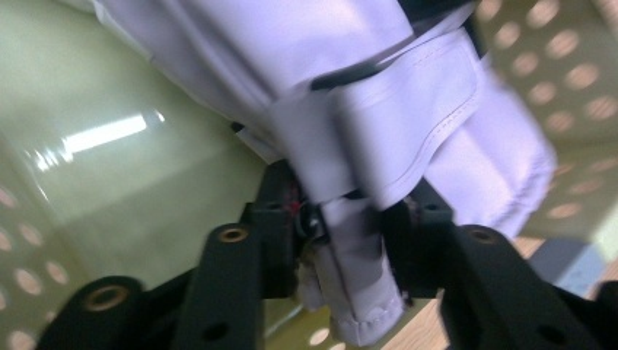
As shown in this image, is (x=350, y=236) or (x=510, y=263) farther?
(x=350, y=236)

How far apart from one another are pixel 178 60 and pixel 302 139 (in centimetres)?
4.5

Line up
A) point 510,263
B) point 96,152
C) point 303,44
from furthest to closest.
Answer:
point 96,152 → point 303,44 → point 510,263

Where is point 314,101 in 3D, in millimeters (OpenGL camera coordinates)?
(1, 20, -84)

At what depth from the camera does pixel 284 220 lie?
0.246ft

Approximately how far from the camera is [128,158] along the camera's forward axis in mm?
142

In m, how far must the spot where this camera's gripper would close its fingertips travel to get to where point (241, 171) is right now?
0.066

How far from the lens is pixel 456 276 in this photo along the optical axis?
0.068 meters

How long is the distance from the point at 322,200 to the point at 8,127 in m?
0.135

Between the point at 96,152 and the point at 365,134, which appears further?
the point at 96,152

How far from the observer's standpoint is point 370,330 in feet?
0.314

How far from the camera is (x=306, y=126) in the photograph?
0.086m

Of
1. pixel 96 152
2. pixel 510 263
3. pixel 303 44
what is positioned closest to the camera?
pixel 510 263

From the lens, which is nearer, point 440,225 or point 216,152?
point 440,225

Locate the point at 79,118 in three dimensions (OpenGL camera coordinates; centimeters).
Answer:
(-10.0, 2.5, -13.7)

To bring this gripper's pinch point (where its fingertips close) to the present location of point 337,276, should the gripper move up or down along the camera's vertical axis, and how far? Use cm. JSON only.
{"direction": "down", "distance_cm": 2.3}

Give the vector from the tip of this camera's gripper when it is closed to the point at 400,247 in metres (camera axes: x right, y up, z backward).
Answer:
(0.014, -0.011, 0.033)

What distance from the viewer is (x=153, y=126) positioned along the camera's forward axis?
0.482 feet

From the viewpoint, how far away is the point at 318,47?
85mm

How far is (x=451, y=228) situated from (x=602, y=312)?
2.9 cm

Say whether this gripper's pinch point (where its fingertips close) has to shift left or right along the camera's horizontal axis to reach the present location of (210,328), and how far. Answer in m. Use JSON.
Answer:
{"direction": "left", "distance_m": 0.025}

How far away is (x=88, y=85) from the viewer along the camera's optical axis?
5.48 inches

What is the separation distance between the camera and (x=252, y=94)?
8.9cm

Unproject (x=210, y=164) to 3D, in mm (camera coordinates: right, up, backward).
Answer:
(-49, 6, -156)

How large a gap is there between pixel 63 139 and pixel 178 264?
0.073m

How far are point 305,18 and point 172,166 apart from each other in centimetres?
9.8

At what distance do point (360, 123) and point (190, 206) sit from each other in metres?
0.103
